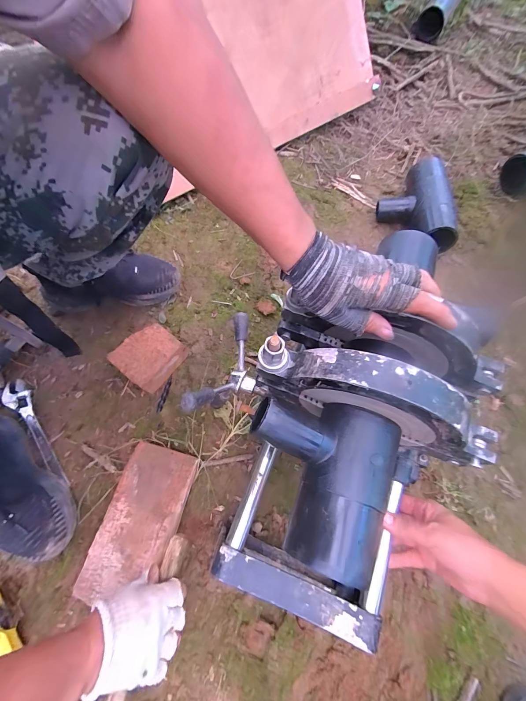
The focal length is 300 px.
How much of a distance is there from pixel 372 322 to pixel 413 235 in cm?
22.8

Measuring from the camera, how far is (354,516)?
0.28 metres

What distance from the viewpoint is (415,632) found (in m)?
0.48

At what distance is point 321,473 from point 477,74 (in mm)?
1611

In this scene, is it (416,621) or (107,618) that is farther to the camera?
(416,621)

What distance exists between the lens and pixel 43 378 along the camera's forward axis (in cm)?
61.5

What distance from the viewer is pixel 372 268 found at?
28.7 centimetres

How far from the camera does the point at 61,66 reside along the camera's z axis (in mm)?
246

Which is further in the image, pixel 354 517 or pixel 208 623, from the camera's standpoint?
pixel 208 623

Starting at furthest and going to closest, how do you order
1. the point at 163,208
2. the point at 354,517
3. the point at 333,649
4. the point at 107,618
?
the point at 163,208, the point at 333,649, the point at 107,618, the point at 354,517

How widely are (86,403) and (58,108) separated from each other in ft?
1.64

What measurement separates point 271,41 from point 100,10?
788 millimetres

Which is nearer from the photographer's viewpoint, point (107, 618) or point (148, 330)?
point (107, 618)

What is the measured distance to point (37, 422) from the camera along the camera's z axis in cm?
57.2

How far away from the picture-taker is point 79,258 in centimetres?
45.8

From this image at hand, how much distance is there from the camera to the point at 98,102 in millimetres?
251

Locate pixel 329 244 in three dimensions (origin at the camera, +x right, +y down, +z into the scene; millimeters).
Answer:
(66, -105, 297)

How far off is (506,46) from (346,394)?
1748mm

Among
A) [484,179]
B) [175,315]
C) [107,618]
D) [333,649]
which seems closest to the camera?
[107,618]

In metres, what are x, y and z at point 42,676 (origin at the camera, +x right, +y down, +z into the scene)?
(-0.205, 0.304, 0.279)

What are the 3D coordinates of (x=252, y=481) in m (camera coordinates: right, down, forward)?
(-0.014, 0.181, 0.413)

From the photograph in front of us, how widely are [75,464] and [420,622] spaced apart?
2.126 ft

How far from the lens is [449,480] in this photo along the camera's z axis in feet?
1.85
